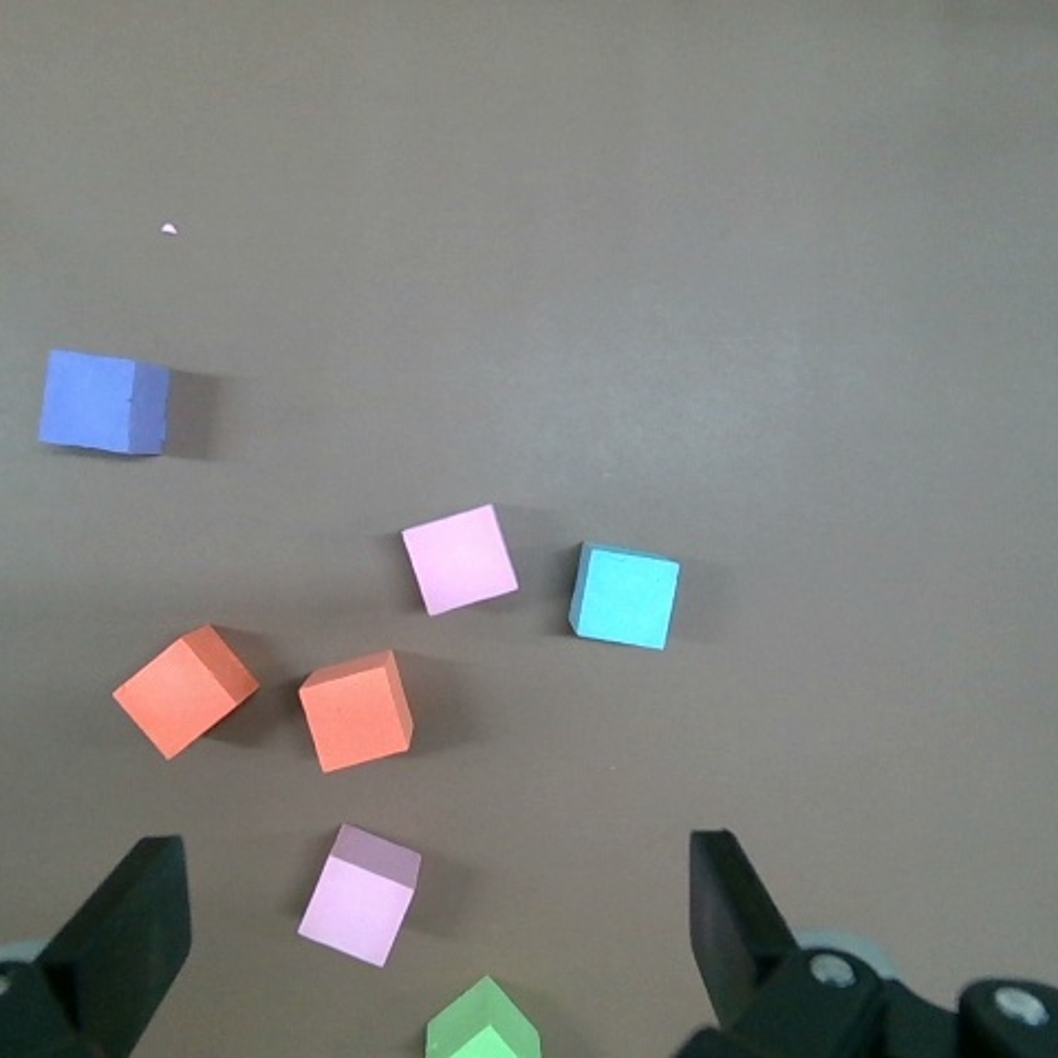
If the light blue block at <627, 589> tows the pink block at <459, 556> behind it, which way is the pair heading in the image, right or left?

right

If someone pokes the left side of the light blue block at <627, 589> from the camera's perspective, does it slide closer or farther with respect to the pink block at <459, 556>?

farther

